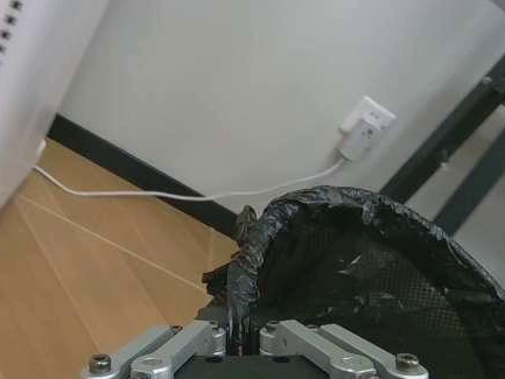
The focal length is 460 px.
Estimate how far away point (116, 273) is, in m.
0.776
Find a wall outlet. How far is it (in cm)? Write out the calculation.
Position in the image: (366, 125)
Endpoints: (342, 154), (380, 106)
Apparent span = √((380 - 342)² + (154 - 106)²) = 61 px
Physical span ≈ 12.0 cm
Distance from the camera = focal length · physical span / apparent span = 460 · 12.0 / 61 = 90.5 cm
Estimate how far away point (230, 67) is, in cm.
89.7
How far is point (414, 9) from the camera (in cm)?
83.4
